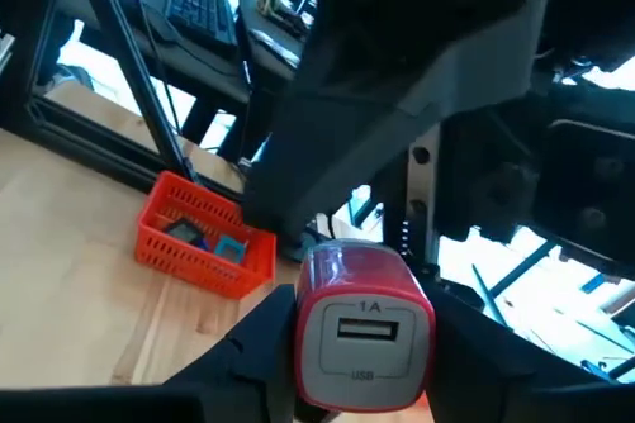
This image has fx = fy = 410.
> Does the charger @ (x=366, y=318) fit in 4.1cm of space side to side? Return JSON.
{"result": true}
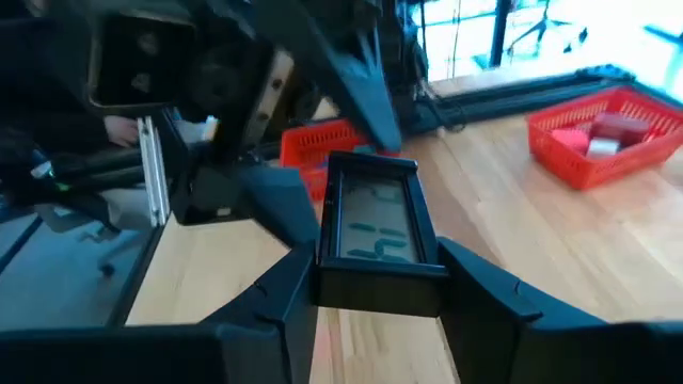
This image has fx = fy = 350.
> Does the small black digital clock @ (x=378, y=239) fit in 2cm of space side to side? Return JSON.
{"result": false}
